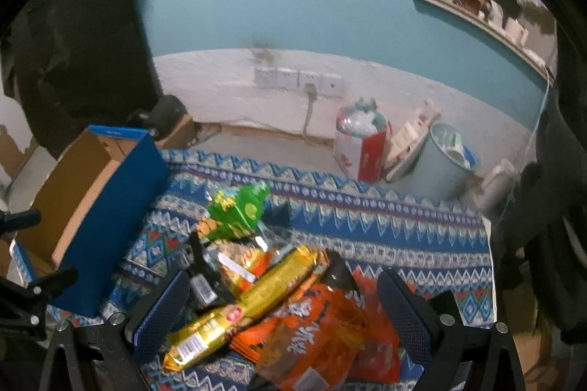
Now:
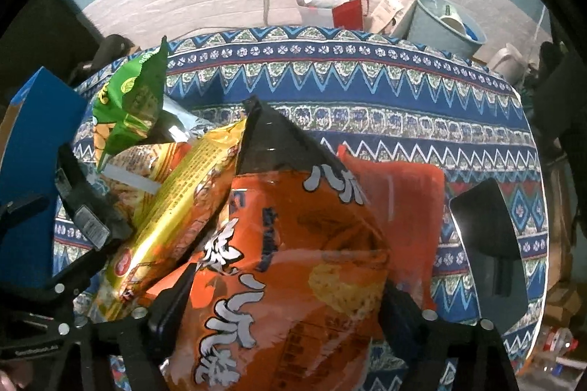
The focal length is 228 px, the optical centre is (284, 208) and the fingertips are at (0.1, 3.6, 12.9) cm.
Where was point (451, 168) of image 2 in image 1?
[421, 284]
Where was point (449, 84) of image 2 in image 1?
[432, 227]
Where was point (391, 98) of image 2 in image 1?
[391, 239]
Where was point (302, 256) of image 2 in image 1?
[334, 321]
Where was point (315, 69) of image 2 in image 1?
[349, 215]
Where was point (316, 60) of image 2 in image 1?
[350, 209]
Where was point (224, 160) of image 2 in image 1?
[304, 272]
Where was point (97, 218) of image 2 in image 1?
[209, 284]
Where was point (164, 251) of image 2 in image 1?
[262, 312]
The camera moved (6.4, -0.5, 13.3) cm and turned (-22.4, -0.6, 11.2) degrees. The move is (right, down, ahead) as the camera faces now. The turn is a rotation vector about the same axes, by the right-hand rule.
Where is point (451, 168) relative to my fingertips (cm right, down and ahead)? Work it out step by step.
Same point in image 1: (421, 284)
Lens distortion: too large to triangulate
Depth by eye ≈ 17.8 cm
Right of the camera ≈ 16.5 cm
Down from the camera ≈ -3.9 cm
From the fingertips = (right, down, depth) - fingertips = (16.5, -3.9, 17.8) - (0.1, 3.6, 12.9) = (16.4, -7.5, 4.9) cm
Between the fingers? no
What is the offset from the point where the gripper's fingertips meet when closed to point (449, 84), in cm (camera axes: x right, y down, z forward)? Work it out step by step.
Same point in image 1: (432, 227)
Lens distortion: too large to triangulate
Depth by eye ≈ 17.8 cm
Right of the camera ≈ 18.7 cm
Down from the camera ≈ -14.0 cm
From the fingertips = (right, down, depth) - fingertips = (18.7, -14.0, 17.8) - (0.1, 3.6, 12.9) = (18.6, -17.6, 4.9) cm
Between the fingers? no
